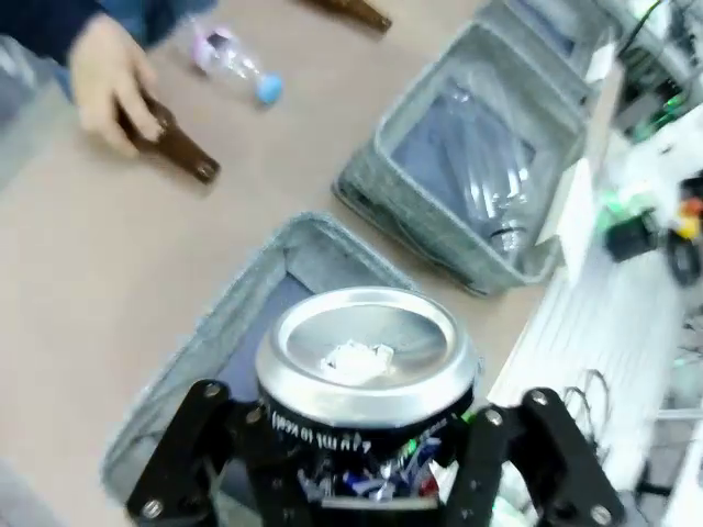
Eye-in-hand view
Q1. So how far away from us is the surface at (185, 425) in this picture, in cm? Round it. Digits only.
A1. 10

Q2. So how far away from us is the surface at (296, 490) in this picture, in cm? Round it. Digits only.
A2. 8

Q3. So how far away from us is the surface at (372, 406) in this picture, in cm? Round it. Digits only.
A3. 10

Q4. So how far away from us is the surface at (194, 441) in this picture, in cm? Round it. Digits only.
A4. 10

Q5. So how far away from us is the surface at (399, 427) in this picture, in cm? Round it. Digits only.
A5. 10

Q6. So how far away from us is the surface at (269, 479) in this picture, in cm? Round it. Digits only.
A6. 8

